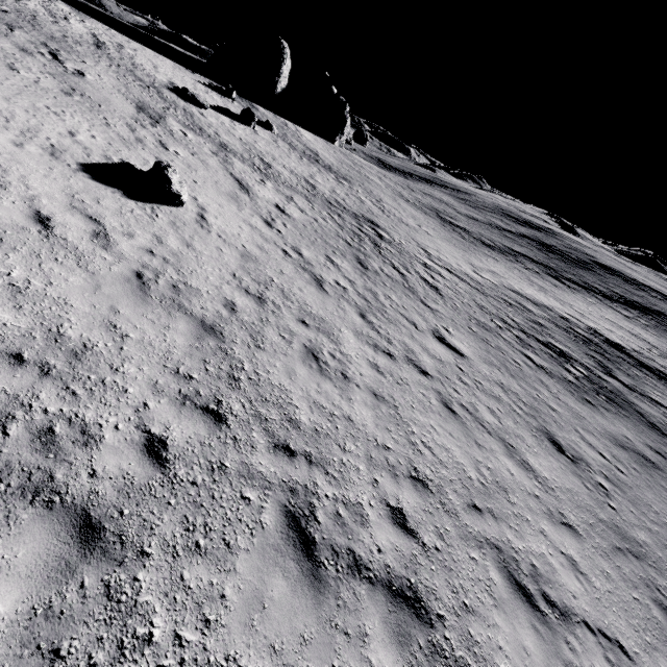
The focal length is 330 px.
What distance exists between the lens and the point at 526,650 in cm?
499

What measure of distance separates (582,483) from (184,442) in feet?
34.1

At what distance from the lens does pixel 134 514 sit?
401 centimetres

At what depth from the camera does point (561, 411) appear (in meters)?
12.4

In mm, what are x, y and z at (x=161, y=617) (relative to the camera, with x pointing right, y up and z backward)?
(-1788, -2944, -3457)

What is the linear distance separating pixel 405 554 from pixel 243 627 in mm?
2709

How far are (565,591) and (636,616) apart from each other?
68.8 inches

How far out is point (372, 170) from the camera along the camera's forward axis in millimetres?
48531

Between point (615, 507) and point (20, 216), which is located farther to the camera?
point (615, 507)

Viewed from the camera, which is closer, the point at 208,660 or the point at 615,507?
the point at 208,660

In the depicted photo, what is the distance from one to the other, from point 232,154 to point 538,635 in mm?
22155

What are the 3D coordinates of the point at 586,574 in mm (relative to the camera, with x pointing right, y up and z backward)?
(5086, -4855, -6711)

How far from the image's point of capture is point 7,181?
24.0 ft

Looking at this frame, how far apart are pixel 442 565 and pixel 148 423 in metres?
5.18

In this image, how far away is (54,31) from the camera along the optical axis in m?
17.8

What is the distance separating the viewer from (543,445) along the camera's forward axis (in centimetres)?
999

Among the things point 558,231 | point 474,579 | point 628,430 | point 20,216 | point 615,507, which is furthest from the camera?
point 558,231

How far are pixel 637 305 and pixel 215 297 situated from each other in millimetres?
48145

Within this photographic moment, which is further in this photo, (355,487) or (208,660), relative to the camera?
(355,487)

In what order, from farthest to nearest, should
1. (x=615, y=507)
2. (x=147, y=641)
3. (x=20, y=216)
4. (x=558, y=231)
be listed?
(x=558, y=231) → (x=615, y=507) → (x=20, y=216) → (x=147, y=641)

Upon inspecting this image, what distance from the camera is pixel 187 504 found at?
4.36 meters

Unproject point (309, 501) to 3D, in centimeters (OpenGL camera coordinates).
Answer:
(-38, -264, -522)

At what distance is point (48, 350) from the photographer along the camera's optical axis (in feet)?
16.3
